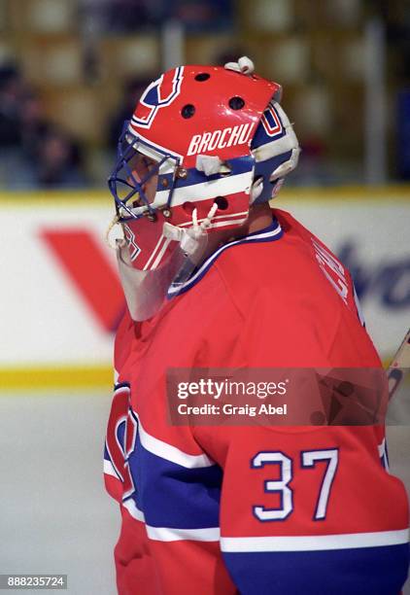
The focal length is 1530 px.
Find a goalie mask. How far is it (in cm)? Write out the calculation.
Position in the image: (193, 171)
Edges: (127, 303), (252, 64)
Span in the image = sqrt((252 - 127)^2 + (303 - 64)^2) = 270 px
Actual span ≈ 37.0 cm
Distance = focal length * actual span / span in the image = 1530 * 37.0 / 270 = 209.7 cm
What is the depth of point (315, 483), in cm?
186.3
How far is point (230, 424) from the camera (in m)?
1.885
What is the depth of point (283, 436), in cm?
186.5
